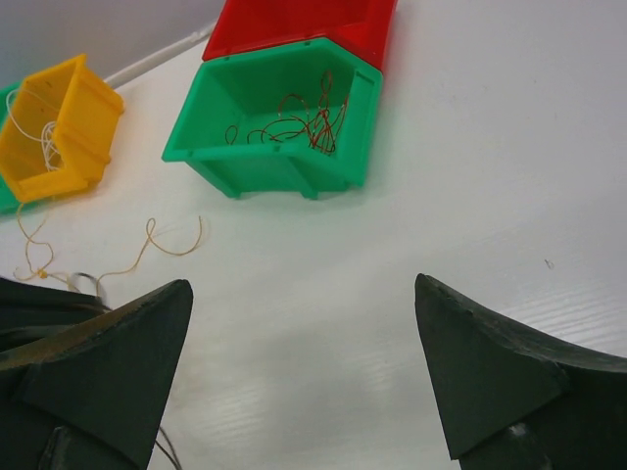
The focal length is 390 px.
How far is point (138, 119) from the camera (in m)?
0.54
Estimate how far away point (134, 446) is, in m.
0.10
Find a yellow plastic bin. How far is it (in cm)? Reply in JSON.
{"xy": [88, 98], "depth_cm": 50.7}
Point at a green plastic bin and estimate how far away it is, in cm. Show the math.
Pixel: (238, 90)
Edge pixels: (180, 116), (375, 119)
Apparent size = sqrt((375 - 180)**2 + (119 - 116)**2) = 195 px
Real size ~ 18.4 cm
Distance from the camera = focal length * real size / apparent size = 390 * 18.4 / 195 = 36.8 cm
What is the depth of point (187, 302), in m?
0.14
